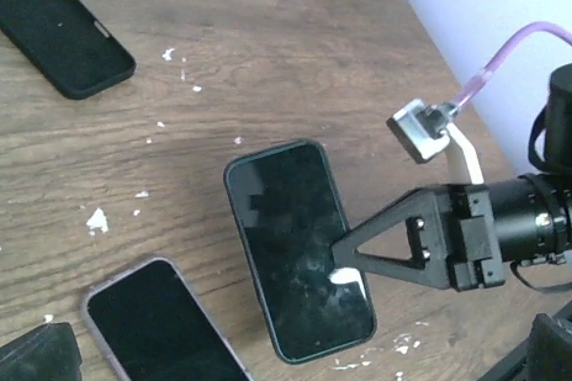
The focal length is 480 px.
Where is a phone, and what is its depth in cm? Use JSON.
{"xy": [282, 191], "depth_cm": 34.5}
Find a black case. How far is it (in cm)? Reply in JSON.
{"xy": [54, 31], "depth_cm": 41.9}
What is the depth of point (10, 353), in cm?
7.7
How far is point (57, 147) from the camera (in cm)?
37.4
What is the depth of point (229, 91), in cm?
50.2
